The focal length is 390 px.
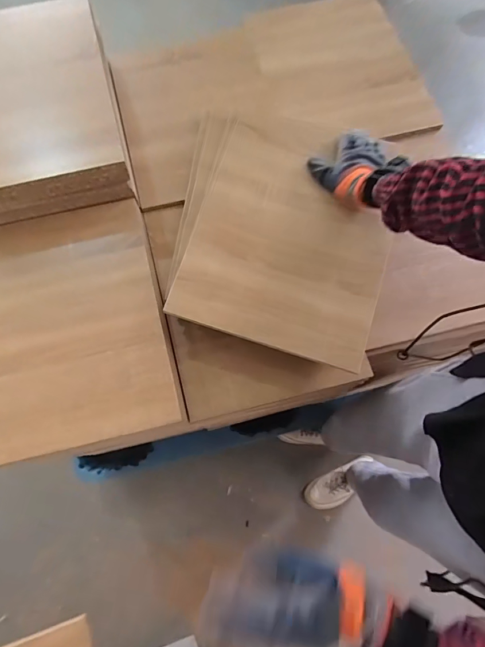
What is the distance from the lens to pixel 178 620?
1.066m

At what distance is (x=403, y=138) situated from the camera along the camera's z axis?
84.4 cm

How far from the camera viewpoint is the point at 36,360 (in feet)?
1.998

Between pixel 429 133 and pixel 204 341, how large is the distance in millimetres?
642

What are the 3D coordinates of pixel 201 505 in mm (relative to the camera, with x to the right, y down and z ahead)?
(-133, 574, 1175)

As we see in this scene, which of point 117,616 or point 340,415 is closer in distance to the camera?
point 340,415

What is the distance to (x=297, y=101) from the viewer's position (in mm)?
863

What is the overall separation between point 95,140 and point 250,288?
1.260 ft

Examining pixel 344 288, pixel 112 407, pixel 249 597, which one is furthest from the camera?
pixel 344 288

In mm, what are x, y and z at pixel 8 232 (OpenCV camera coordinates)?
(-430, -165, 681)

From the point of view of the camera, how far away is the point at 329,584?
35.3 cm

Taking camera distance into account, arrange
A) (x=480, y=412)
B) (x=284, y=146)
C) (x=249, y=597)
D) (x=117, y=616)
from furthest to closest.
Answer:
(x=117, y=616), (x=284, y=146), (x=480, y=412), (x=249, y=597)

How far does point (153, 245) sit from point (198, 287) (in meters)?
0.168

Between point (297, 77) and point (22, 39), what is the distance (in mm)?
574

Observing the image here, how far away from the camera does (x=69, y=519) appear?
111.8 cm

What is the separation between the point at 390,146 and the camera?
0.797 meters

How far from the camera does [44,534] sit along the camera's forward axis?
1.134 meters

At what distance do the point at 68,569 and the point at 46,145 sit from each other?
1105 mm

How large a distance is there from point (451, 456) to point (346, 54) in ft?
2.981

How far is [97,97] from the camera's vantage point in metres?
0.695

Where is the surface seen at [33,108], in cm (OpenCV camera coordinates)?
(-38.1, -38.7, 68.9)

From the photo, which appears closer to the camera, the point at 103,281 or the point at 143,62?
the point at 103,281

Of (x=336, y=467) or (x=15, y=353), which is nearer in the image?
(x=15, y=353)
